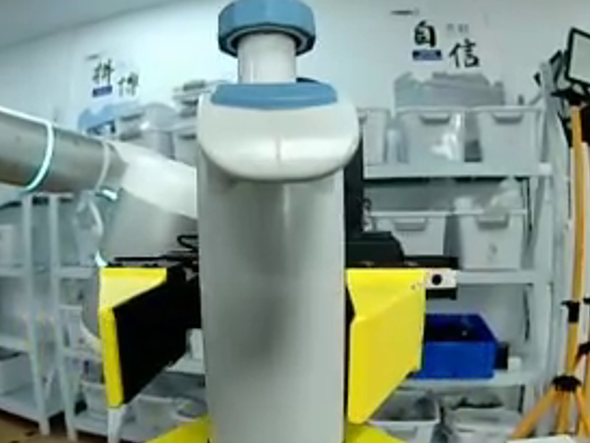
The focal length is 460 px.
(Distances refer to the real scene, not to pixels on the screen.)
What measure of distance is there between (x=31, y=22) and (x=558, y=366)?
3.671 m

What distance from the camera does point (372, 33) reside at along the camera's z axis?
91.98 inches

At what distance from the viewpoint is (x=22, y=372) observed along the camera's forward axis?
8.160 feet

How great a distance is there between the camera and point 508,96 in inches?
85.33

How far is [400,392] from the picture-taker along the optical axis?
204.3 centimetres

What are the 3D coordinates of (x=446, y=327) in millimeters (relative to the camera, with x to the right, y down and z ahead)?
(723, 494, 2045)

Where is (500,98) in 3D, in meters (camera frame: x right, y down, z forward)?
(1.075, -0.658, 2.165)

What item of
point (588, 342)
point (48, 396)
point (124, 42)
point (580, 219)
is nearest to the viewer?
point (580, 219)

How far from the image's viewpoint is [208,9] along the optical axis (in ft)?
8.389

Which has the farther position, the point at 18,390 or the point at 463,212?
the point at 18,390

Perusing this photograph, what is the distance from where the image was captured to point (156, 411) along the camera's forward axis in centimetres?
195.3

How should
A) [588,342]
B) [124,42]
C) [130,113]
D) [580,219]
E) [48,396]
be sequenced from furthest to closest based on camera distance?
[124,42], [48,396], [130,113], [588,342], [580,219]

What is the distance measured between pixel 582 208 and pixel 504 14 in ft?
4.345

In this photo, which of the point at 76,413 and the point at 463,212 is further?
the point at 76,413

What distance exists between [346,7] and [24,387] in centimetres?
304.8

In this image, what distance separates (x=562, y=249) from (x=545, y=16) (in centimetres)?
144.1

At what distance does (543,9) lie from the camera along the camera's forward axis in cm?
212.9

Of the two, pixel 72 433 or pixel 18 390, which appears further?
pixel 18 390

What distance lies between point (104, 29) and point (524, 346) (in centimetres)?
319.6

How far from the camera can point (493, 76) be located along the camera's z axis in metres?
2.188

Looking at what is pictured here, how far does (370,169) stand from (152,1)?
192.2cm

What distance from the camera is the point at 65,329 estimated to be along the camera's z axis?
6.973ft

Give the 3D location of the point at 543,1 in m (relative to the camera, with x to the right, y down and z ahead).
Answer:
(1.431, -1.291, 2.128)
